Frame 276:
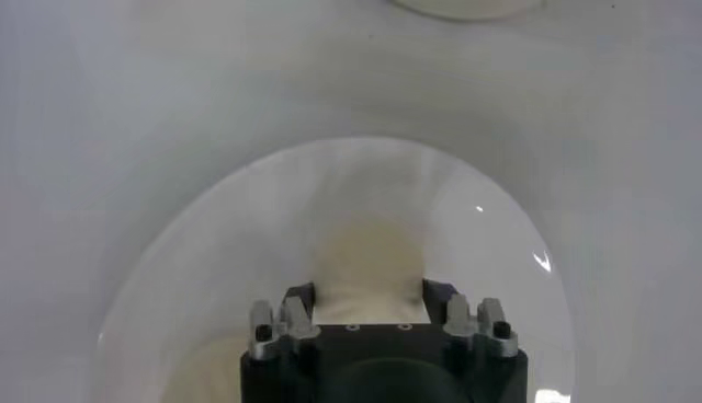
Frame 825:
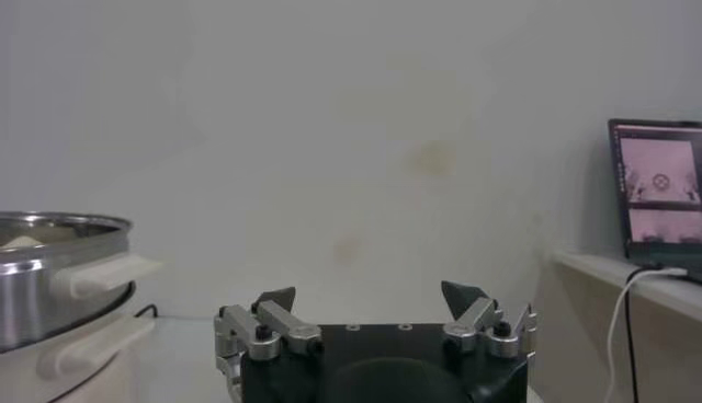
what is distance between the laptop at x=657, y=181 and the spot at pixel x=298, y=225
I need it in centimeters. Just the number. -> 66.1
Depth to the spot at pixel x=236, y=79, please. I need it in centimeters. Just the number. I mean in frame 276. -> 22.6
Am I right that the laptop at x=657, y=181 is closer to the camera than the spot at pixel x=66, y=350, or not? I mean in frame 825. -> no
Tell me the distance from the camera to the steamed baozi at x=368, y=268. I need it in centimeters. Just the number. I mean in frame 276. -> 24.1
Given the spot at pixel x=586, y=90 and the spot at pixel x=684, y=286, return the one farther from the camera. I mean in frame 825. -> spot at pixel x=586, y=90
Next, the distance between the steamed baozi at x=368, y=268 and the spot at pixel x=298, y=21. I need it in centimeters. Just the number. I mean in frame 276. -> 17.0
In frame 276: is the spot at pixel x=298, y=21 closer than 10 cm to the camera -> no
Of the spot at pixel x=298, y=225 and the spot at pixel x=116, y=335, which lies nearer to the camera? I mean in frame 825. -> spot at pixel x=116, y=335
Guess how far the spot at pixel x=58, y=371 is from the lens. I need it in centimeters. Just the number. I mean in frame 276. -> 20.1
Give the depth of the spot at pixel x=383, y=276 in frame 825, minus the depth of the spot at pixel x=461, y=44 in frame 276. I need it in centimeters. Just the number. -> 42.4
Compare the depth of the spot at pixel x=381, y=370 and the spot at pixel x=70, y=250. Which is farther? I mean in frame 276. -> spot at pixel x=70, y=250
